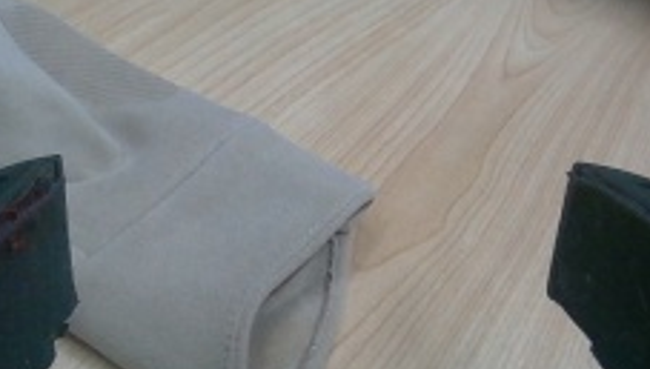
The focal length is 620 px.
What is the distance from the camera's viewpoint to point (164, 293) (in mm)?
144

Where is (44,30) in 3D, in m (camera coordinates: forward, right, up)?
(0.205, -0.097, 0.054)

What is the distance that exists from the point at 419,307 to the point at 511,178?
0.224 ft

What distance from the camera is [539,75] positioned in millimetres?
267

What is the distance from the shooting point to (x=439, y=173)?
8.25 inches

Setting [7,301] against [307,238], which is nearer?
[7,301]

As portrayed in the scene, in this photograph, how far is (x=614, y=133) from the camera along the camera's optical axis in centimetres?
24.5

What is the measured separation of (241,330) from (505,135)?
13.7cm

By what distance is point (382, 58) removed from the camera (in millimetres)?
257

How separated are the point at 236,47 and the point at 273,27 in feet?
0.078

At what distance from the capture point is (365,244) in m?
0.181

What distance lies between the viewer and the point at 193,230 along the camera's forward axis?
158 millimetres

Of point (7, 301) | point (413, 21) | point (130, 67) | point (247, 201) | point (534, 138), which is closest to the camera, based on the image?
point (7, 301)

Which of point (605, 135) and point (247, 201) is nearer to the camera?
point (247, 201)

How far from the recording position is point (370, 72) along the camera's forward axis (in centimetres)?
24.8

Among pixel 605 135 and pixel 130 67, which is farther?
pixel 605 135

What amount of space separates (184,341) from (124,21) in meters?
0.159

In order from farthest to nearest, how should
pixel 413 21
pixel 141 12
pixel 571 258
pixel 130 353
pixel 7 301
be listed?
pixel 413 21
pixel 141 12
pixel 130 353
pixel 571 258
pixel 7 301

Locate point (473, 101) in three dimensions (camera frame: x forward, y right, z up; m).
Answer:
(0.244, 0.056, 0.032)

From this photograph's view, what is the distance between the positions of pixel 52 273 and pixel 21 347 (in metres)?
0.013

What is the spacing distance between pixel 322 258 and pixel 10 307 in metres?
0.101

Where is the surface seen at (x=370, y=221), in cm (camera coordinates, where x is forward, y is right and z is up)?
(18.8, 1.3, -1.1)

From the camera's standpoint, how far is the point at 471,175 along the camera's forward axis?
21.1 centimetres
